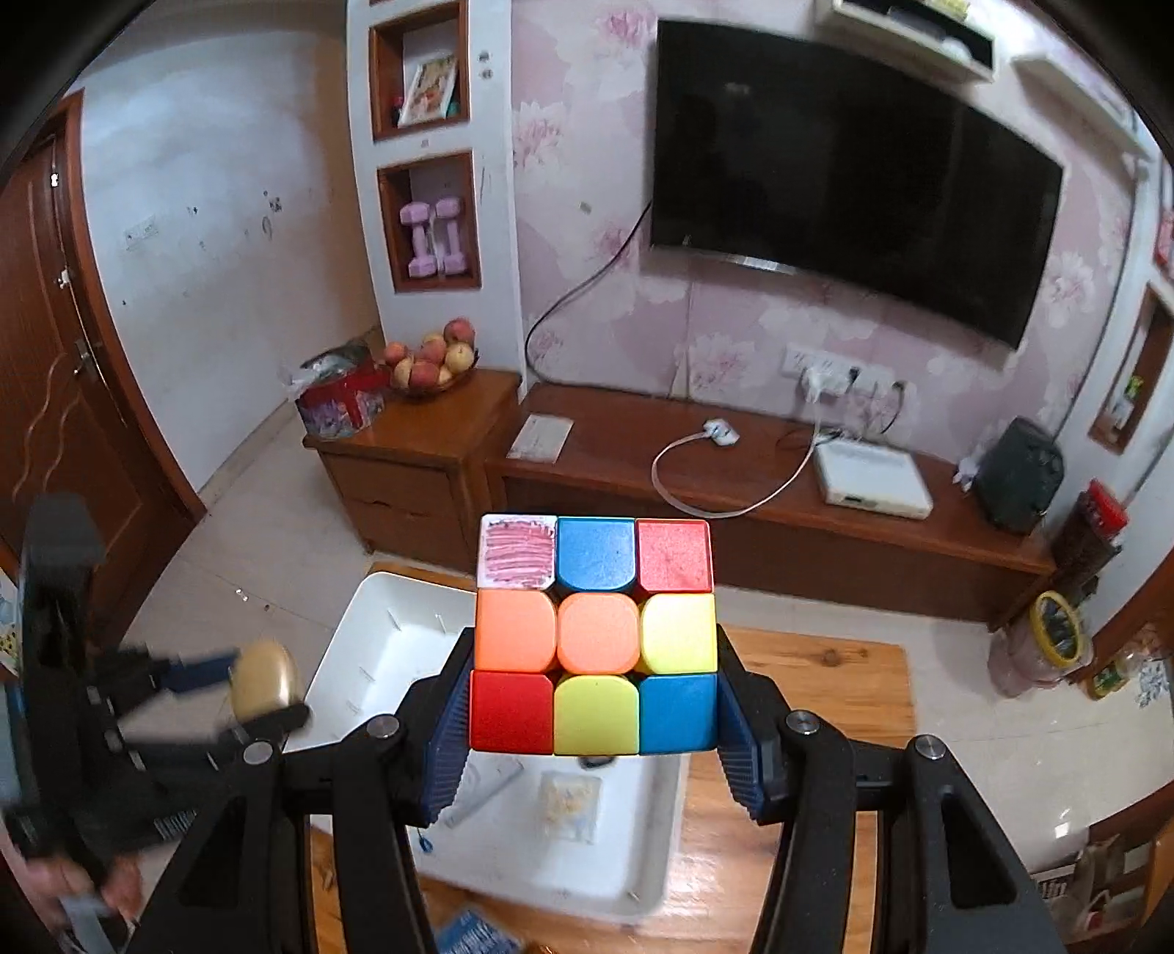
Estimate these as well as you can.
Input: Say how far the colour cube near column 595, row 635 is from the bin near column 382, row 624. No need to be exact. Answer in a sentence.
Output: I'd say 38 cm.
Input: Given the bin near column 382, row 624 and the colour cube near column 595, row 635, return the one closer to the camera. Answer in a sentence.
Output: The colour cube is nearer.
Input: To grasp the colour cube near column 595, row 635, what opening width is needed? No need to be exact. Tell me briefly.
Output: Approximately 6 cm.
